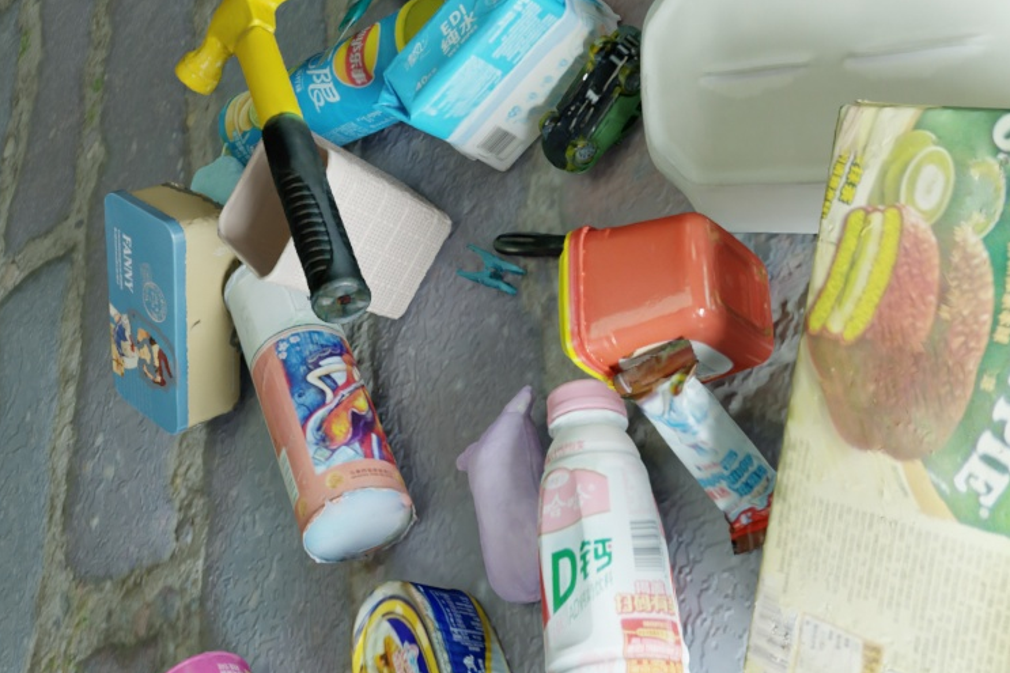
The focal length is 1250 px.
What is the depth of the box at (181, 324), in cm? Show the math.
Opposite edges: (167, 185), (180, 433)
Actual span across the line of sight ≈ 17.7 cm
Apparent span = √((180 − 167)² + (433 − 185)²) = 248 px
Depth = focal length × actual span ÷ apparent span = 1250 × 17.7 ÷ 248 = 89.2 cm
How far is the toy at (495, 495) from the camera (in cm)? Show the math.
Opposite edges: (502, 410), (535, 602)
Actual span across the line of sight ≈ 10.5 cm
Apparent span = √((535 − 502)² + (602 − 410)²) = 195 px
Depth = focal length × actual span ÷ apparent span = 1250 × 10.5 ÷ 195 = 67.3 cm
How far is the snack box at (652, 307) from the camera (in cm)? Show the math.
Opposite edges: (558, 293), (770, 293)
Actual span across the line of sight ≈ 10.3 cm
Apparent span = 770 − 558 = 212 px
Depth = focal length × actual span ÷ apparent span = 1250 × 10.3 ÷ 212 = 60.7 cm
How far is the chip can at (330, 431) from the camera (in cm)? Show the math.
Opposite edges: (247, 265), (342, 562)
Actual span across the line of sight ≈ 19.9 cm
Apparent span = √((342 − 247)² + (562 − 265)²) = 312 px
Depth = focal length × actual span ÷ apparent span = 1250 × 19.9 ÷ 312 = 79.7 cm
